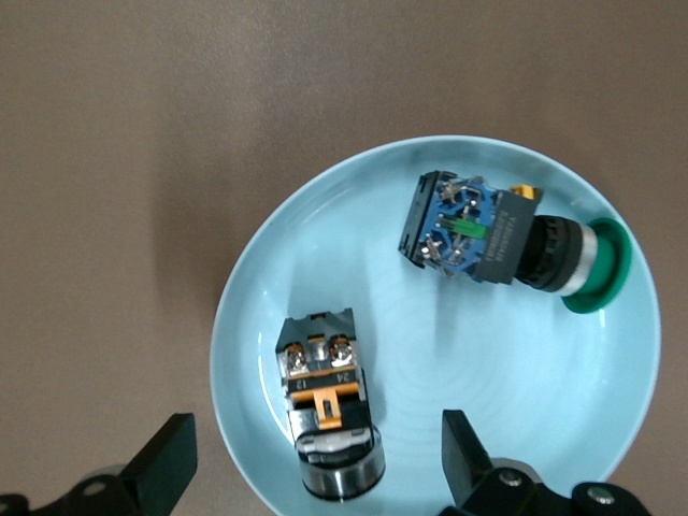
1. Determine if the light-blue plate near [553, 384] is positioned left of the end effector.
nope
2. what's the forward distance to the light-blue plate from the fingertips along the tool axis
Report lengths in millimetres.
Approx. 30mm.
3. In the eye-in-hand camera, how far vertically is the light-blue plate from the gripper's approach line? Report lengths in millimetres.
3mm up in the wrist view.
